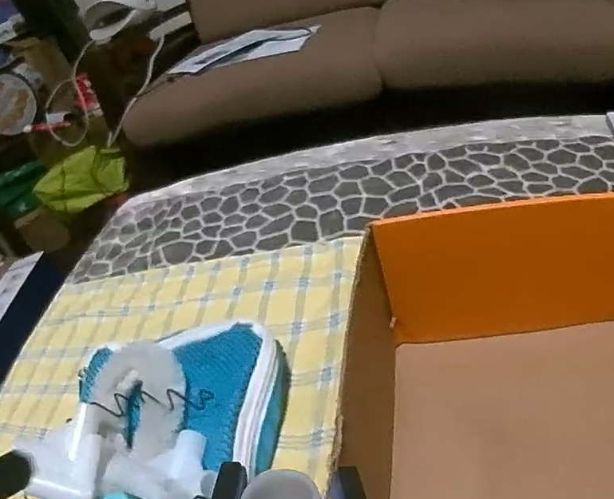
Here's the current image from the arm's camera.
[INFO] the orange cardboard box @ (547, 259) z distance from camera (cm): 25.5
